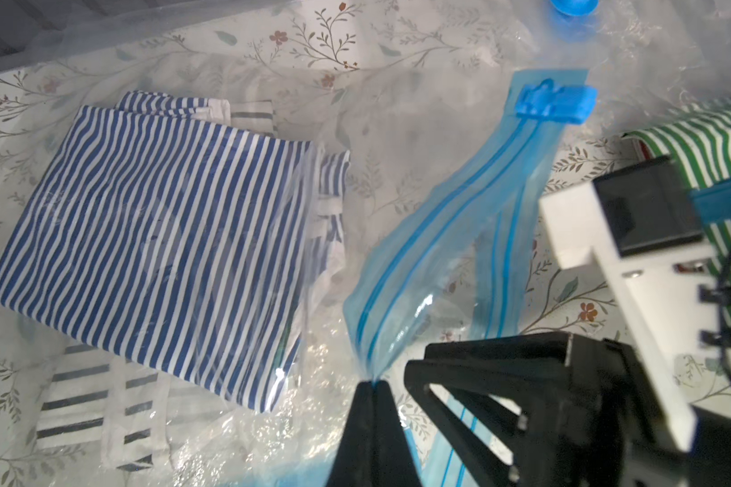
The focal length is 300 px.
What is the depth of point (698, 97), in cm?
31.6
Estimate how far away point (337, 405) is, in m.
0.240
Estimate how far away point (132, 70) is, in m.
0.317
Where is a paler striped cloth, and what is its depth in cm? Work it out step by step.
Pixel: (152, 257)
Opposite edges: (41, 182), (301, 283)
Size in the image = √((301 - 41)² + (283 - 182)²) = 279 px
Physical size ≈ 26.7 cm
Depth = focal length · physical size / size in the image = 300 · 26.7 / 279 = 28.7 cm
